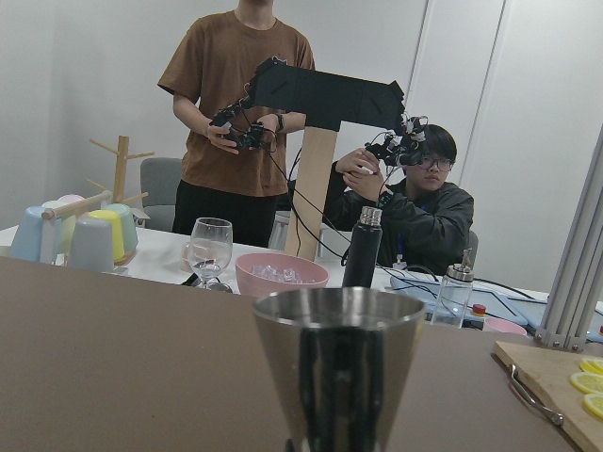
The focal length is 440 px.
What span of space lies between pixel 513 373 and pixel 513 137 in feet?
7.638

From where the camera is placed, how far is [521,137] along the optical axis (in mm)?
2562

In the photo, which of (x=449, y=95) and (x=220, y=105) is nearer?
(x=220, y=105)

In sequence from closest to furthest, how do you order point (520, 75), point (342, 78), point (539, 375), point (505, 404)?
point (505, 404), point (539, 375), point (342, 78), point (520, 75)

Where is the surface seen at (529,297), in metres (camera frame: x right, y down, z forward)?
(0.663, 0.200, 1.279)

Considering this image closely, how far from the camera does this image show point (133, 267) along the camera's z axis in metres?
1.017

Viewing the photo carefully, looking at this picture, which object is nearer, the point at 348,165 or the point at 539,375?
the point at 539,375

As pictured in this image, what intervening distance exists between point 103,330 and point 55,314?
0.069 meters

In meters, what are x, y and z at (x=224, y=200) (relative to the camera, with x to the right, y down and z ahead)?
(-0.277, -0.102, 1.567)

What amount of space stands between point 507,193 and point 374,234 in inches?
76.37

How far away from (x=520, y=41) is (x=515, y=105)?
0.347 meters

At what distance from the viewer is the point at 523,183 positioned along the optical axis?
2623 mm

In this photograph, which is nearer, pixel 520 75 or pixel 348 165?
pixel 348 165

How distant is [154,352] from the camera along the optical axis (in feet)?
1.607

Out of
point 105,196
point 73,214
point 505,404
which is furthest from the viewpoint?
point 105,196

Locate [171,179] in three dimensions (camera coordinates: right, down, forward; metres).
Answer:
(-0.672, -0.253, 2.247)

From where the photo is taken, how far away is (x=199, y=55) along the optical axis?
1.440 m

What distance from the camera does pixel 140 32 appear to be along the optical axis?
2.342m

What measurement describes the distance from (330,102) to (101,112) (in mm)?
1723

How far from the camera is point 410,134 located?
1276mm

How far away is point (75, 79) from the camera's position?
2374 mm

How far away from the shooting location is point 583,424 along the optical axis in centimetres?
45.8

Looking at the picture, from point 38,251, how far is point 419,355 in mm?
634
